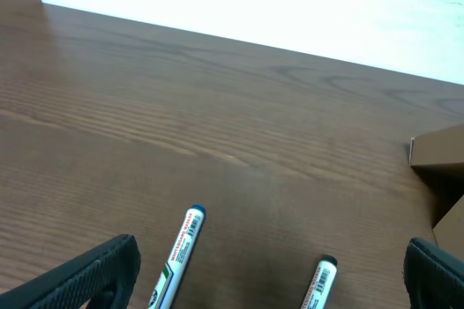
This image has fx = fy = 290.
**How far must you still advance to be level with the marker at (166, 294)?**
That'd be 0.067 m.

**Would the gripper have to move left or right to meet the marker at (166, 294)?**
Left, as far as I can tell.

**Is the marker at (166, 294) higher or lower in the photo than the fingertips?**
The marker at (166, 294) is lower in the photo.

